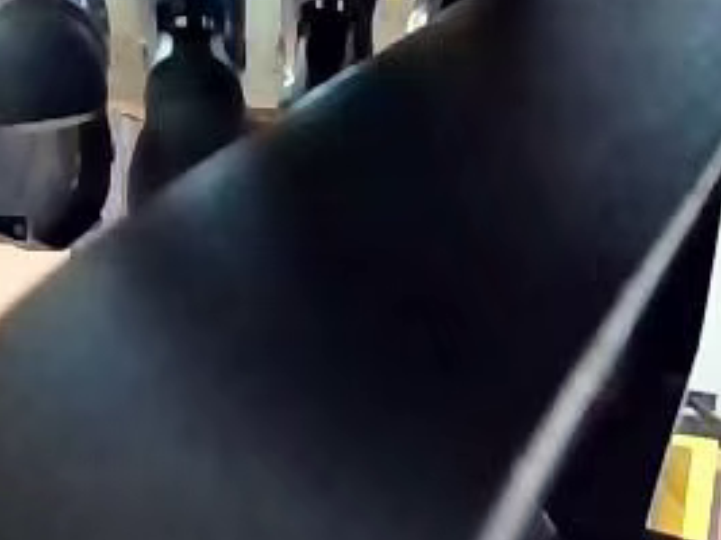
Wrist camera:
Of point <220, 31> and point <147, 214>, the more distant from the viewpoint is point <220, 31>.
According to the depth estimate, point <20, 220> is 18.6 in from the camera.
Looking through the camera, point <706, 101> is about 3.2 in away.
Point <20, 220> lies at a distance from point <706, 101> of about 17.9 in.
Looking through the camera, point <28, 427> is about 2.4 in away.
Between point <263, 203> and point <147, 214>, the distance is 0.5 in.
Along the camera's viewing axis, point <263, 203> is 2.7 in out.
